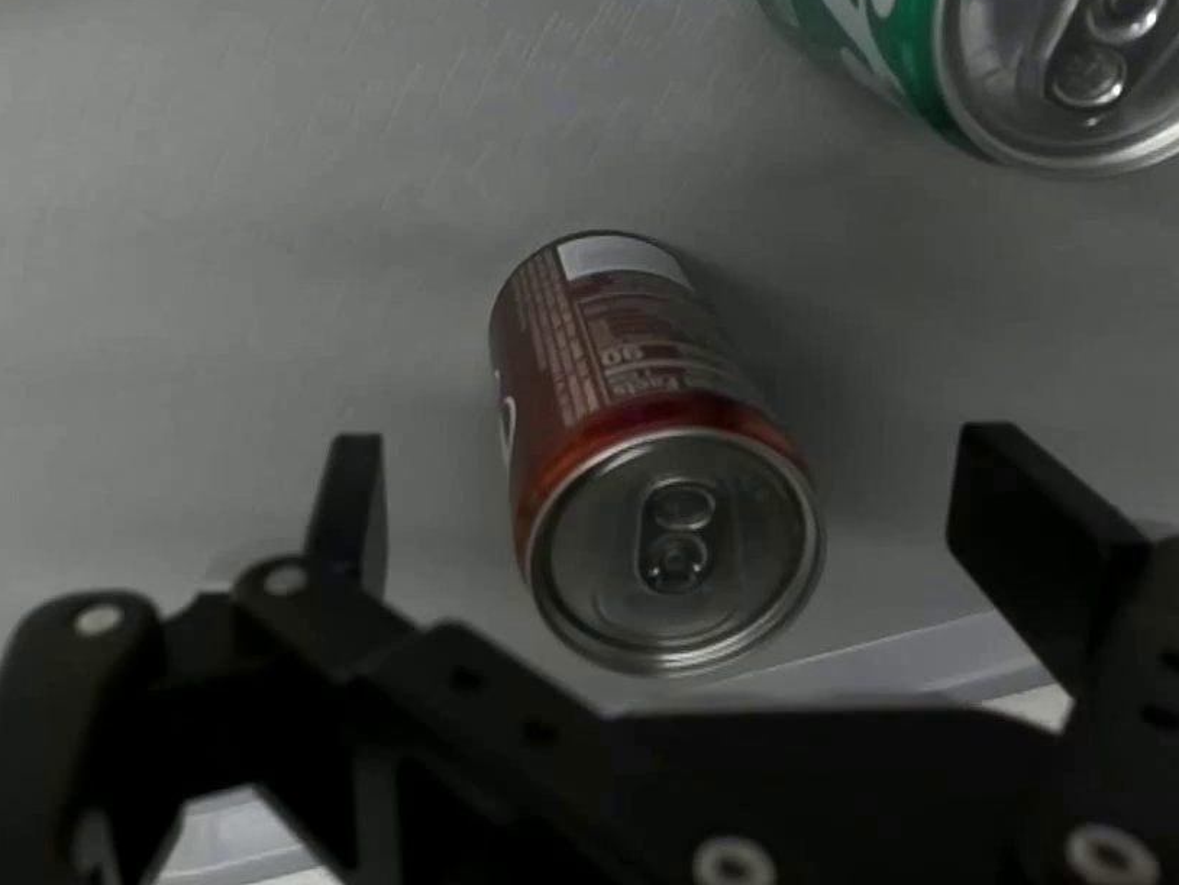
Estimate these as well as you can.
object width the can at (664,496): 0.05 meters
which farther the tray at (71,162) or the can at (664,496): The tray
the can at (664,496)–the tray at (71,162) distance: 0.17 meters
